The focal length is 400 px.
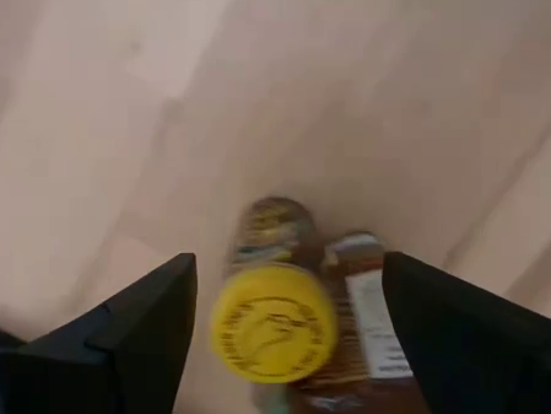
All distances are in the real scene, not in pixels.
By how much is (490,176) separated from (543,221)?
0.147 ft

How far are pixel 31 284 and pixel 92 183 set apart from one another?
8.8cm

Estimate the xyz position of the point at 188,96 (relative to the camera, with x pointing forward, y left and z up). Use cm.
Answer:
(22.5, 5.0, 6.3)

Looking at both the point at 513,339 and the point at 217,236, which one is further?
the point at 217,236

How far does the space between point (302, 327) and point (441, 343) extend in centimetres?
7.0

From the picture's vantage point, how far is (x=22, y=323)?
0.27m

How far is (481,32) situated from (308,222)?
0.449ft

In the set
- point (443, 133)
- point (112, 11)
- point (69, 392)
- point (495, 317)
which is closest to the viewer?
point (69, 392)

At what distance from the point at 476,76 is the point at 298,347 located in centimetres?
17.6

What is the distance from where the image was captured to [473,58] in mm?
221

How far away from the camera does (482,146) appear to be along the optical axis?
0.23m

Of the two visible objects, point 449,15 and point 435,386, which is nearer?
point 435,386

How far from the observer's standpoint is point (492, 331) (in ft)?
0.22

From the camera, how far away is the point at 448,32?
217mm

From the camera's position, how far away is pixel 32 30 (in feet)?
0.70

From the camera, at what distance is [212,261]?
254 millimetres

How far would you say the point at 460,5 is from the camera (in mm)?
213

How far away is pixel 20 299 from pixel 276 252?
203mm

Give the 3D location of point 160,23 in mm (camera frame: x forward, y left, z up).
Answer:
(214, 64, 101)

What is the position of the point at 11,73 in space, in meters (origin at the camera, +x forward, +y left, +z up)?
(0.220, 0.154, 0.078)

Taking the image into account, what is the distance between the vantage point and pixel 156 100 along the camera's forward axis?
0.740 ft

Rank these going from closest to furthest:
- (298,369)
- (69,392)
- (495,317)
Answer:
(69,392)
(495,317)
(298,369)

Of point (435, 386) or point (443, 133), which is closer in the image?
point (435, 386)
